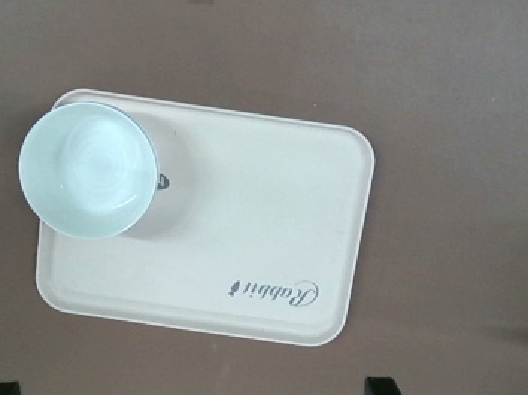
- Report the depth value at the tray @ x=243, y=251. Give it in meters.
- 0.567 m
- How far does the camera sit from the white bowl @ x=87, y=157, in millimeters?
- 532 mm
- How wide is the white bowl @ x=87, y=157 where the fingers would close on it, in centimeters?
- 11.8 cm
